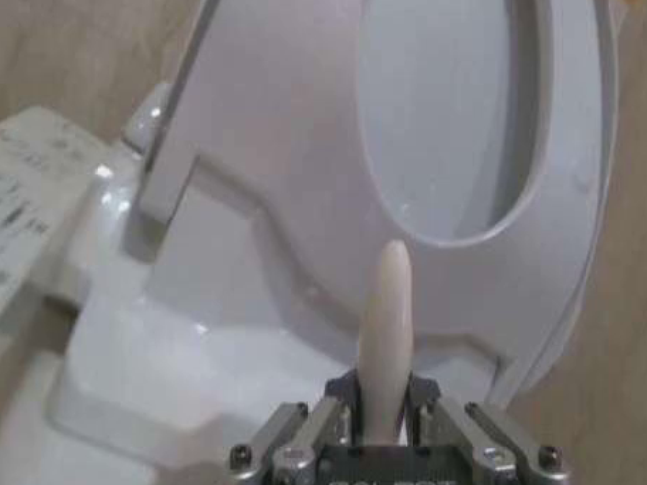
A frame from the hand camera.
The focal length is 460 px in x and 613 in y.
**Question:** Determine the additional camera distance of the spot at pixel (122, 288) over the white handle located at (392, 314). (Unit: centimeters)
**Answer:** Roughly 14.6 centimetres farther from the camera.

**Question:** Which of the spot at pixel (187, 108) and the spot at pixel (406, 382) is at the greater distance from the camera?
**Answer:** the spot at pixel (187, 108)

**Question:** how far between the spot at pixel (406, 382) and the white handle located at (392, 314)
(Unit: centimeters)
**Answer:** Roughly 2.3 centimetres in a straight line.

